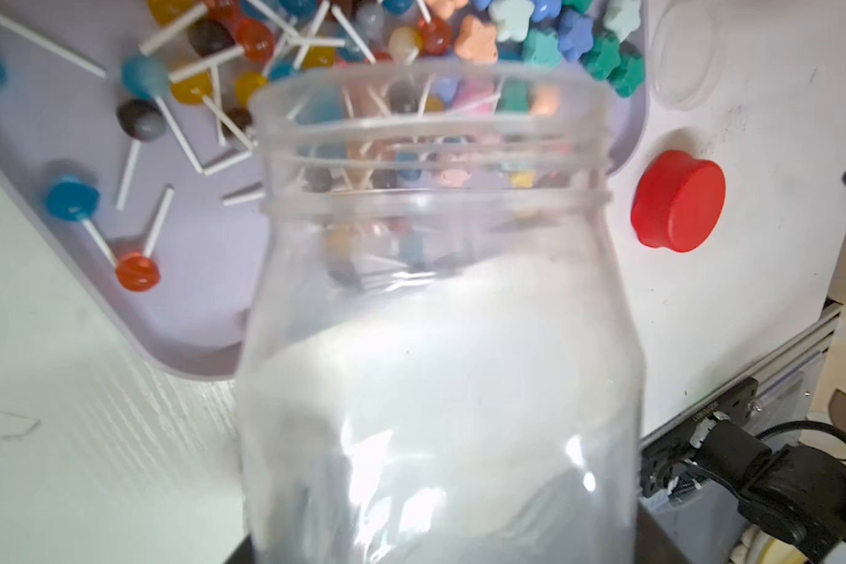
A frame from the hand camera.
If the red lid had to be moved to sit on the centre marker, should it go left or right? left
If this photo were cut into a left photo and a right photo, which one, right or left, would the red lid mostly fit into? right
